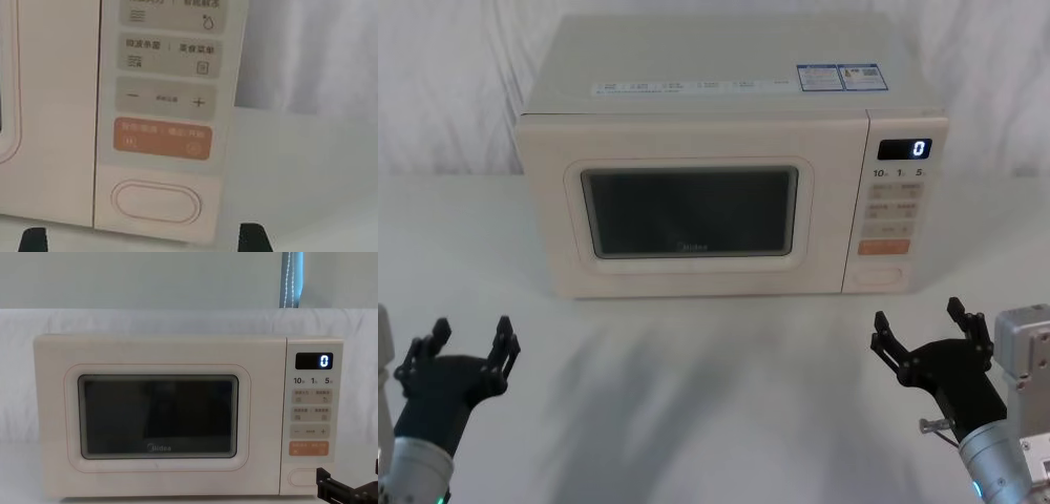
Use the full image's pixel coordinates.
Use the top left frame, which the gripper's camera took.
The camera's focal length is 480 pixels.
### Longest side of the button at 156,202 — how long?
5.7 cm.

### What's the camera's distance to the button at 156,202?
30.3 cm.

